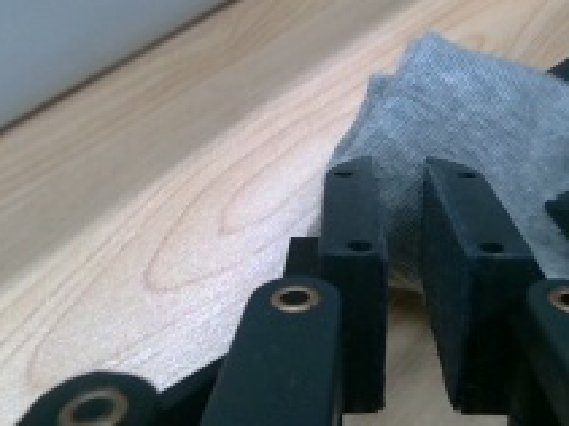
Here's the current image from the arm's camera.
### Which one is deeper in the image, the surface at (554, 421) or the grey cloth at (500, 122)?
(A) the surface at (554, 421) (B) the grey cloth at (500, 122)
(B) the grey cloth at (500, 122)

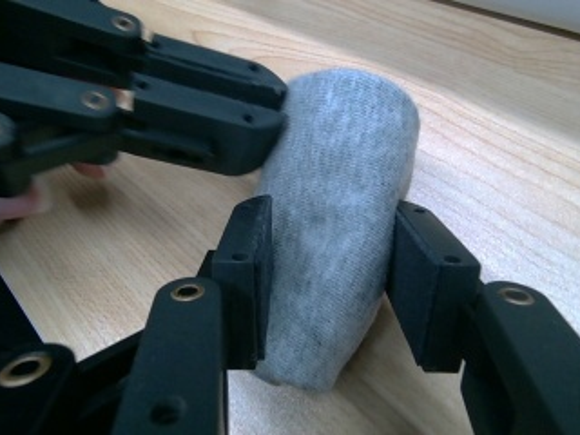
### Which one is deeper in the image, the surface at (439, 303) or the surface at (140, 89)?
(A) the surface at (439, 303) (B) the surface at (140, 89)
(B) the surface at (140, 89)

